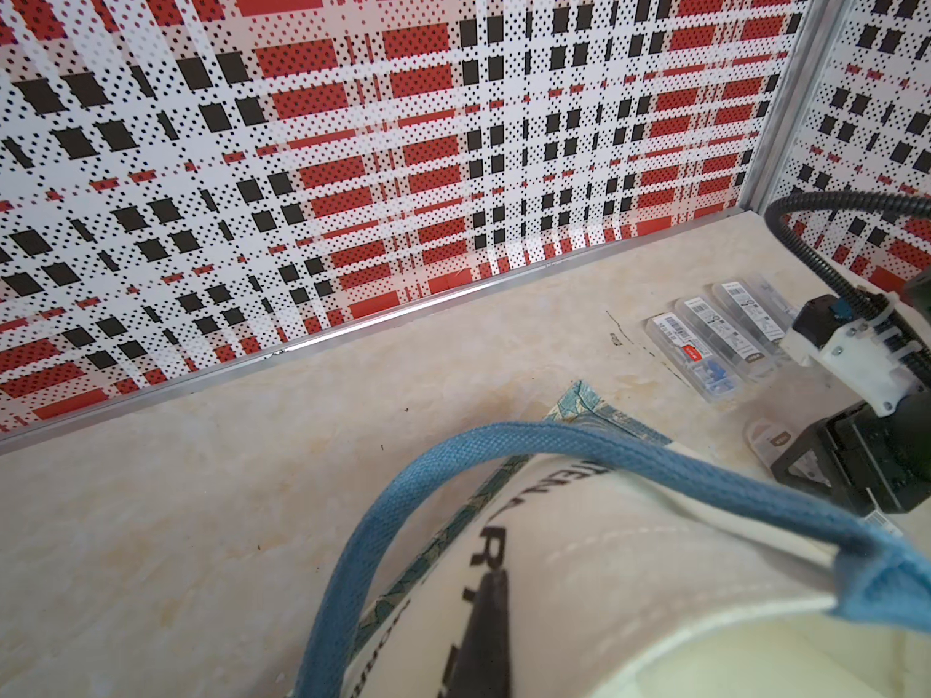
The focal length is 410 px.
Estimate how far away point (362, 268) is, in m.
0.56
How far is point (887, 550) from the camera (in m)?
0.08
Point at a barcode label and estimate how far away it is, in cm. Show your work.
Location: (699, 305)
Edges: (691, 299), (756, 360)
Size in pixels = √((756 − 691)² + (360 − 299)²) = 89 px
Real size ≈ 10.8 cm
Depth = focal length × real size ÷ size in pixels = 410 × 10.8 ÷ 89 = 49.8 cm
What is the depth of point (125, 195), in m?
0.40
